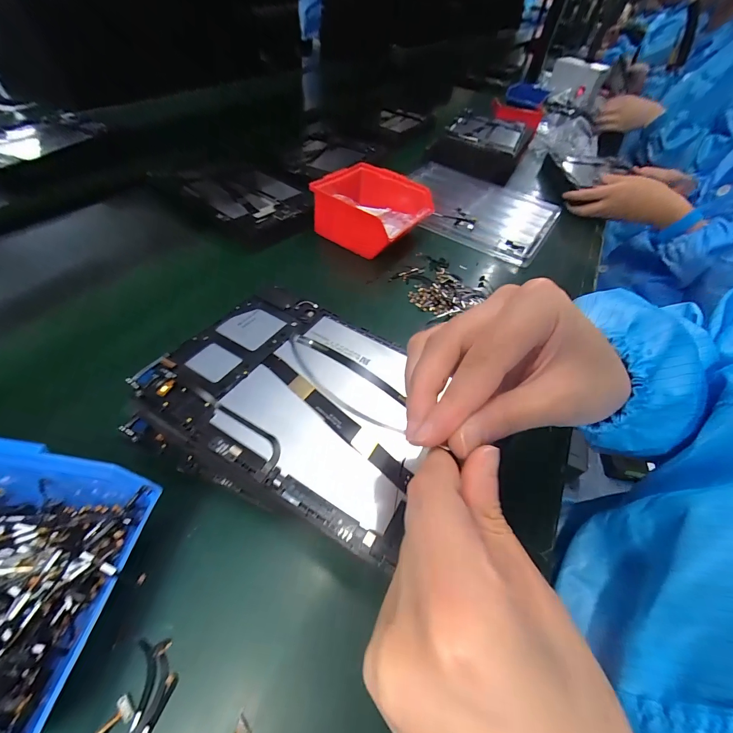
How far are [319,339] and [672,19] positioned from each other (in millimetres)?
2422

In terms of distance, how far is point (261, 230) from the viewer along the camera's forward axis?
455 mm

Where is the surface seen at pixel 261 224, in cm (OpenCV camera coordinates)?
(-14.0, -19.0, 45.5)

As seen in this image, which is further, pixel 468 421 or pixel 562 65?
pixel 562 65

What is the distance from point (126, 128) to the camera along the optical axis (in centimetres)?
77.4

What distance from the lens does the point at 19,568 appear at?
0.185 meters

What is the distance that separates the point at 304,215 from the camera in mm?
477

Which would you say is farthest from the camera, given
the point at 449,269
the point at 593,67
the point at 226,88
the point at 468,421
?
the point at 593,67

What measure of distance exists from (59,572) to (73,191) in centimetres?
68.8

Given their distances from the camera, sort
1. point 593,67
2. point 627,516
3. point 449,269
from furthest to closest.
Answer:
1. point 593,67
2. point 449,269
3. point 627,516

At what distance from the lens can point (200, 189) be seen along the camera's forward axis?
0.514 meters

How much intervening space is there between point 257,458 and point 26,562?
0.133 metres

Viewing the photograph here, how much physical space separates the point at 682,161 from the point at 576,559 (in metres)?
0.986

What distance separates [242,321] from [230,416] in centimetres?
9.2

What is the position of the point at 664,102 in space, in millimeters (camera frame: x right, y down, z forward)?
(768, -680, 877)

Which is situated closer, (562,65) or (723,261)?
(723,261)

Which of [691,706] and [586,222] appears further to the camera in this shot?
[586,222]

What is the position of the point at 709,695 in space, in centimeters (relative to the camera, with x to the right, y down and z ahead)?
(14.0, 13.4, 13.9)

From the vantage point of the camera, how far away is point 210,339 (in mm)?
268

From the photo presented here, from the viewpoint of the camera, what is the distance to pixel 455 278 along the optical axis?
1.448 ft

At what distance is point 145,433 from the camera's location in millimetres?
234

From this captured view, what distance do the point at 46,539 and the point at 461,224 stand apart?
561 millimetres

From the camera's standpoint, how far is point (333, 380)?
11.05 inches
